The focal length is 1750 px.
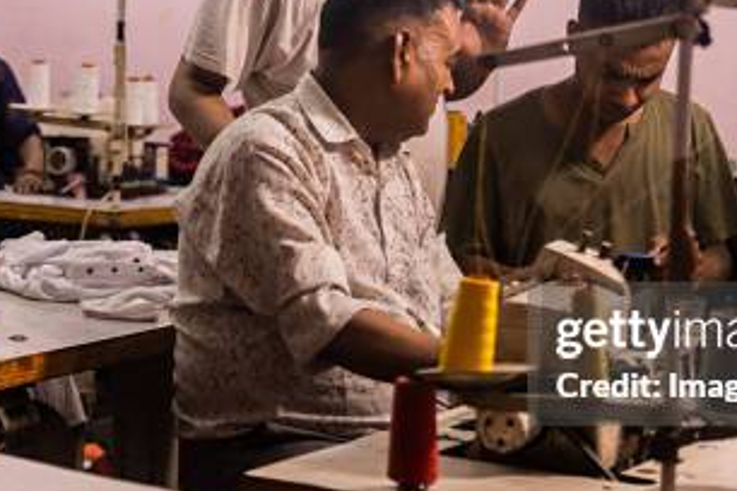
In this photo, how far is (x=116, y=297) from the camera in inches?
139

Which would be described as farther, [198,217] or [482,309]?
[198,217]

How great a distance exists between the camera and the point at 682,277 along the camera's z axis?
2089mm

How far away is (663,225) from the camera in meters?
3.35

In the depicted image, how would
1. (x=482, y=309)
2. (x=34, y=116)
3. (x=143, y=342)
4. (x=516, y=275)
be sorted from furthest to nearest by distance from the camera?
(x=34, y=116) > (x=143, y=342) > (x=516, y=275) > (x=482, y=309)

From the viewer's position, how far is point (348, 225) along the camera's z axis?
279 centimetres

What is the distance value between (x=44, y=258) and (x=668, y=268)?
6.55 feet

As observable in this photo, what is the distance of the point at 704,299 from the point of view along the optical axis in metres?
2.47

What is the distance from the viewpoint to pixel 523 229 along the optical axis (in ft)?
11.0

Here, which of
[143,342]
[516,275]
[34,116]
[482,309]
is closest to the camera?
[482,309]

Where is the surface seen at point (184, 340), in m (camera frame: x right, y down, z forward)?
(-0.30, 0.15, 2.85)

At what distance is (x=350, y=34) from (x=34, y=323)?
3.33ft

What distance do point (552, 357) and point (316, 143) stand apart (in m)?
0.67

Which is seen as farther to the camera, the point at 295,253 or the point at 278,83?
the point at 278,83

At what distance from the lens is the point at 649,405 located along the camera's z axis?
2.20 meters

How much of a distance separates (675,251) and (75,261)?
77.2 inches

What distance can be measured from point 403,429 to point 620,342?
1.15ft

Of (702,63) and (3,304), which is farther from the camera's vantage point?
(702,63)

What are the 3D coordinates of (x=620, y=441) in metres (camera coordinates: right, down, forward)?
(0.32, 0.25, 2.23)

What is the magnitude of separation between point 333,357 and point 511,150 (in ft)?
2.99

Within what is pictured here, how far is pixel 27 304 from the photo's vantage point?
3.63 m

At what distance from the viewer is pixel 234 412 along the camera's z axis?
2.77m

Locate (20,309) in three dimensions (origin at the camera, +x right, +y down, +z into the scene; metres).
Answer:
(-0.71, 0.13, 3.58)
